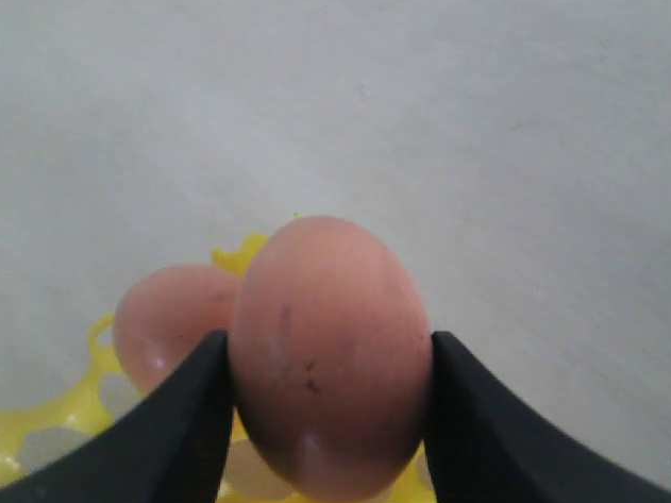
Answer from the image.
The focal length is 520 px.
Find the distance between point [502, 320] and the camera. (in centimetres)
Around 19.9 cm
Give the 3D distance separating point [161, 94] and point [18, 57]. (in centimetres)
Around 14.0 cm
Find out if point [115, 487] is farther than 20 cm from the camera
Write 1 for yes and 0 for no.
0
Depth to point [298, 385], please. (in centimetres)
Around 9.3 cm
I need to know if point [161, 94] is closer than 20 cm to the camera. Write 1 for yes and 0 for no.
0
Guess how far point [104, 52] is from the lens. (in centimetres)
Around 35.3 cm
What's the depth to point [115, 177] (centimetres)?
Around 28.5 cm
